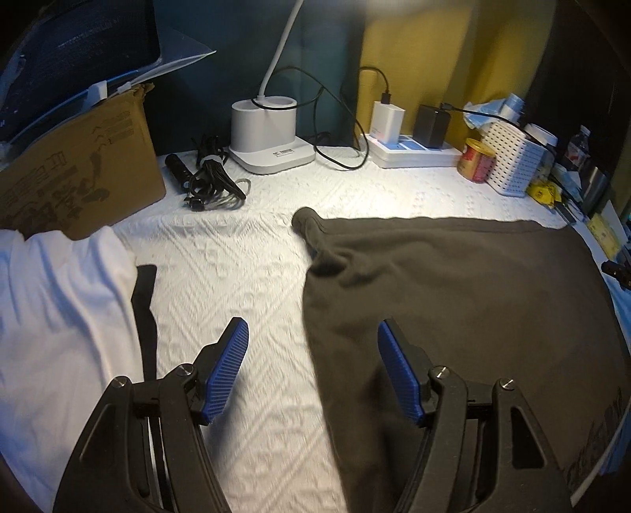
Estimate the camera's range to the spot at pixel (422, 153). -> 30.9 cm
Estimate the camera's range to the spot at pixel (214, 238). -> 19.4 cm
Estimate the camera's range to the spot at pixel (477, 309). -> 16.2 cm
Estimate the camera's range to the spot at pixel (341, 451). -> 9.7 cm
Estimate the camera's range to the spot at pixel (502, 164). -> 28.9 cm
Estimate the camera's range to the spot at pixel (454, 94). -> 28.6 cm
